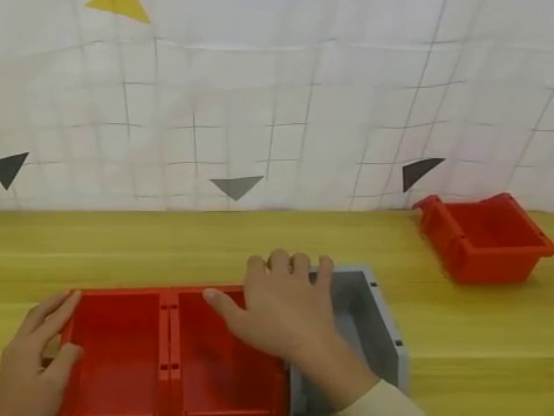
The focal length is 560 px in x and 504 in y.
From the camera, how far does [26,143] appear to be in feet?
2.327

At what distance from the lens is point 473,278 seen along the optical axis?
2.419 feet

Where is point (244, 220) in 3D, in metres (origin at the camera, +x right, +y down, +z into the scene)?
(-0.049, 0.020, 0.830)

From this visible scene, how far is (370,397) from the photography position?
18.06 inches

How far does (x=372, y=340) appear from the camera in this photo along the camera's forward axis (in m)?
0.628

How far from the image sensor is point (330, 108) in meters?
0.734

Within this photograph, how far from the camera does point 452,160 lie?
823 millimetres

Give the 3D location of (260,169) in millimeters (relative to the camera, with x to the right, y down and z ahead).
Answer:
(-24, -61, 788)

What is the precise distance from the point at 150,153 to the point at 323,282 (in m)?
0.323

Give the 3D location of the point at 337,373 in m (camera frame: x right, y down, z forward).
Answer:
(0.046, 0.146, 0.471)

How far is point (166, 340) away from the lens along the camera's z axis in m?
0.542

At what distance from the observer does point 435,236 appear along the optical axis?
786 mm

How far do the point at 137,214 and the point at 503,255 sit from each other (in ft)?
1.603

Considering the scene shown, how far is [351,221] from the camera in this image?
2.783 ft

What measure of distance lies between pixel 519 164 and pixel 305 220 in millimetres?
306
